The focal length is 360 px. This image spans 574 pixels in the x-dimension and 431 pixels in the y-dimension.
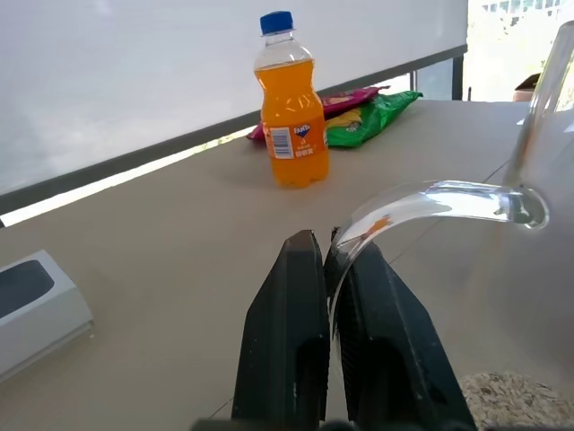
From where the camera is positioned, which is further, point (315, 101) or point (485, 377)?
point (315, 101)

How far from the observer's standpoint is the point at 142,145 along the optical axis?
0.60 meters

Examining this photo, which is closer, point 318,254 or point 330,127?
point 318,254

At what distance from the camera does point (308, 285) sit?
0.07 meters

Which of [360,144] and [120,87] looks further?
[120,87]

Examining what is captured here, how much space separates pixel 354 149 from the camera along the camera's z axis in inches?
17.63

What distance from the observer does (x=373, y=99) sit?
1.649 feet

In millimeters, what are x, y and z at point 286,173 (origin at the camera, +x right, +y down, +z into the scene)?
(0, -45, 363)

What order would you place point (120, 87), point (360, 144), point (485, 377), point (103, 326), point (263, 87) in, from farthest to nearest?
point (120, 87), point (360, 144), point (263, 87), point (103, 326), point (485, 377)

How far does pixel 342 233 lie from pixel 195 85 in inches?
24.48

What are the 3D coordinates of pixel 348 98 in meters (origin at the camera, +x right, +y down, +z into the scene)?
(0.090, -0.173, 0.513)

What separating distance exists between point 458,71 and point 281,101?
3.830ft

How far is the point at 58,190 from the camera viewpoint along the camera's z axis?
21.22 inches

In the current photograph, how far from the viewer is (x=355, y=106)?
0.49m

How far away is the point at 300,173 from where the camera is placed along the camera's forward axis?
14.14 inches

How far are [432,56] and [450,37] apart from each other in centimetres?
10.6

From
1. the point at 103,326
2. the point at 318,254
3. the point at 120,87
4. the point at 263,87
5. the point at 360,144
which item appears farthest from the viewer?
the point at 120,87

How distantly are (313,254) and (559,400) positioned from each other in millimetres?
119

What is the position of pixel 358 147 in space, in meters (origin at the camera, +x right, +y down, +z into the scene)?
(0.092, -0.089, 0.452)

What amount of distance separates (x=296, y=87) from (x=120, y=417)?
28.3 centimetres

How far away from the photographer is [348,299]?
72mm

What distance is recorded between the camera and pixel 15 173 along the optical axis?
505mm
